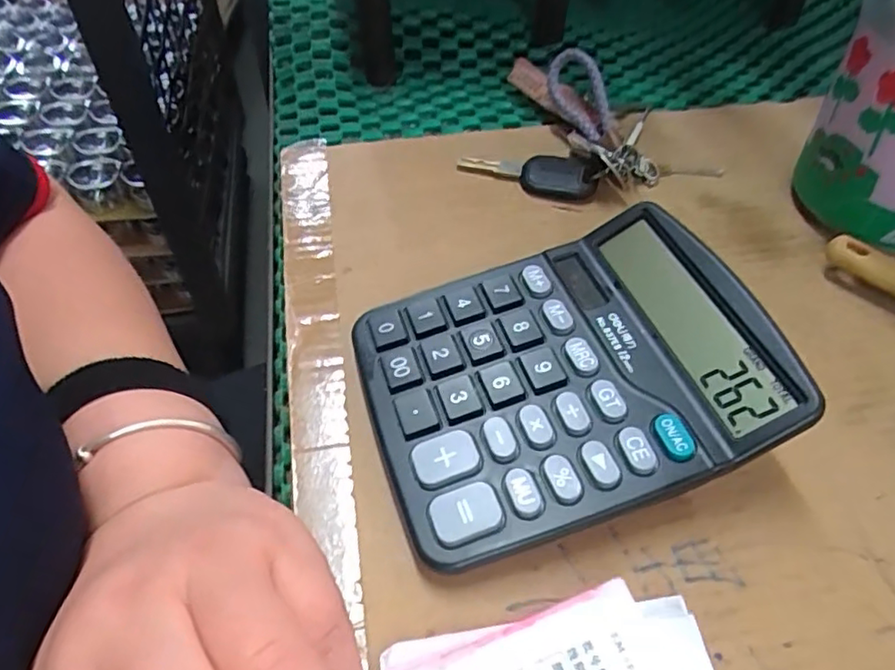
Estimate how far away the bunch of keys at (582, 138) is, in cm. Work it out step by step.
Endpoints: (464, 170), (720, 170)
Real size ≈ 14.8 cm
Apparent size = 720 − 464 = 256 px
Focal length ≈ 610 px
Depth = focal length × real size / apparent size = 610 × 14.8 / 256 = 35.3 cm
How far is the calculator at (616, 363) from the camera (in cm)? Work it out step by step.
Endpoints: (382, 461), (765, 309)
Real size ≈ 15.9 cm
Apparent size = √((765 − 382)² + (461 − 309)²) = 412 px
Depth = focal length × real size / apparent size = 610 × 15.9 / 412 = 23.5 cm
